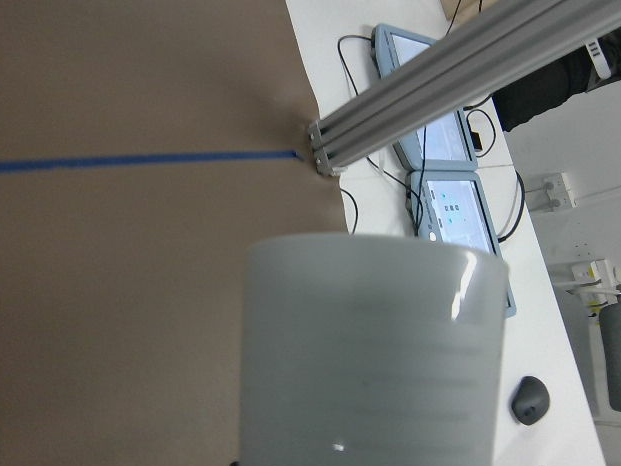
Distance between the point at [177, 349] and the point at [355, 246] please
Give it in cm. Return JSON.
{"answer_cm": 34.9}
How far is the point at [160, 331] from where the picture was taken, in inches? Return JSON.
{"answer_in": 16.5}
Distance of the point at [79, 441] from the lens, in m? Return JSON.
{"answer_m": 0.360}
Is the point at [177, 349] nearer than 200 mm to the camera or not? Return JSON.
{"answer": false}
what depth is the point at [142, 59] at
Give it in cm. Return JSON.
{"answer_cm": 47.3}
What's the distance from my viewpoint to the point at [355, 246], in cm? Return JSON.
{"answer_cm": 11.8}
